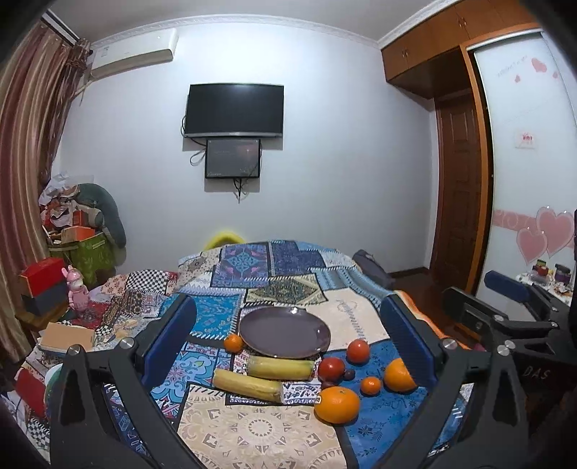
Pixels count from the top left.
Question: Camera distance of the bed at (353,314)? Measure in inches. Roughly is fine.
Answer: That's 20 in.

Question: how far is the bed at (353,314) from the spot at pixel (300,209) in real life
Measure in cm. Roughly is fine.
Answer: That's roughly 132 cm.

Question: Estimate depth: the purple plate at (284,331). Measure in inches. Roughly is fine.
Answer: I'd estimate 18 in.

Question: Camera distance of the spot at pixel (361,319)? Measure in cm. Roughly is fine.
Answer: The camera is 49 cm from the spot at pixel (361,319).

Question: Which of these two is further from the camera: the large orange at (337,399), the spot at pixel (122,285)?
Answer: Farther: the spot at pixel (122,285)

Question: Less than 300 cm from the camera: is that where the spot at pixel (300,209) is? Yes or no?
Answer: Yes.

